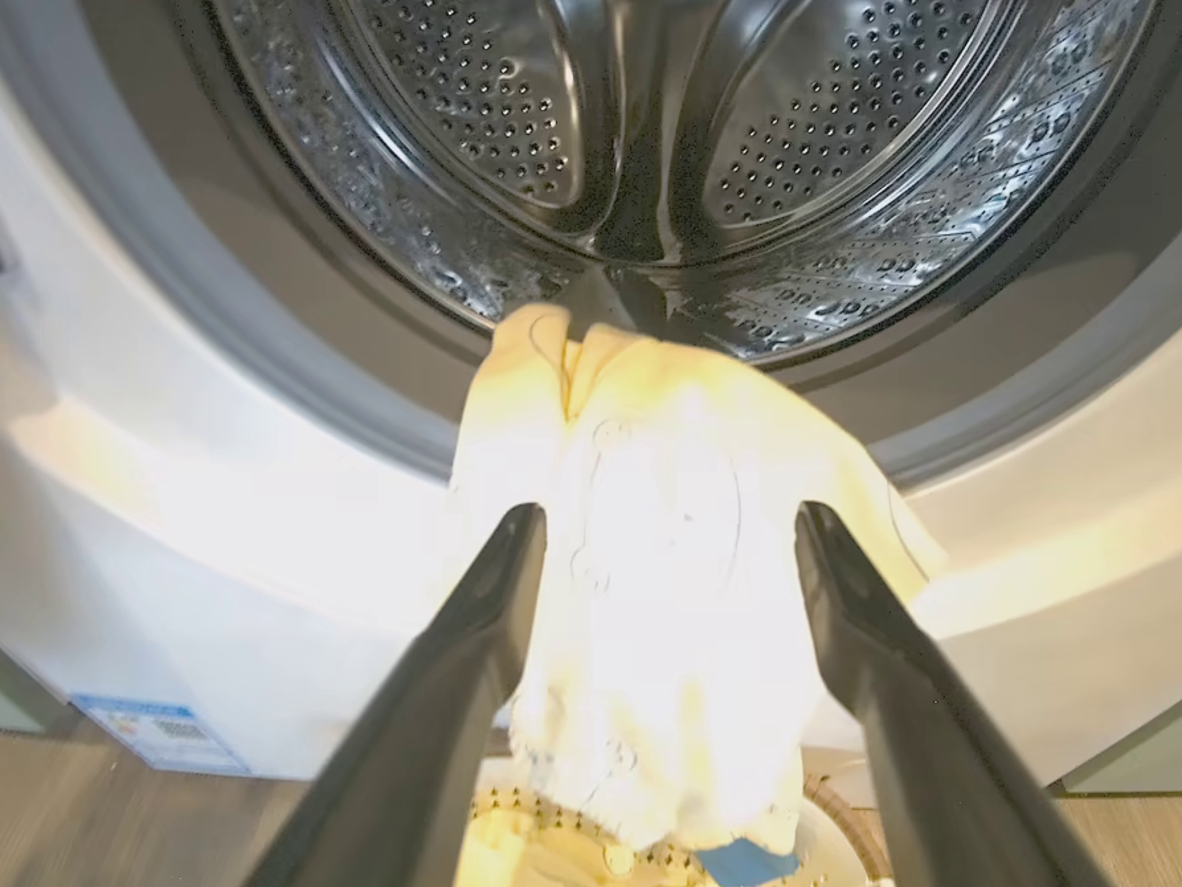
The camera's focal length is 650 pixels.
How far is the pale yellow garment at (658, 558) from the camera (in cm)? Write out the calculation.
True size ≈ 16.8 cm
Opposite edges: (538, 789), (757, 372)
Apparent size = √((757 - 538)² + (789 - 372)²) = 471 px
Distance from the camera = focal length × true size / apparent size = 650 × 16.8 / 471 = 23.2 cm
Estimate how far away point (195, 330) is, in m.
0.191
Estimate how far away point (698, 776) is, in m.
0.220
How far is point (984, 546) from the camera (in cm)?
25.7
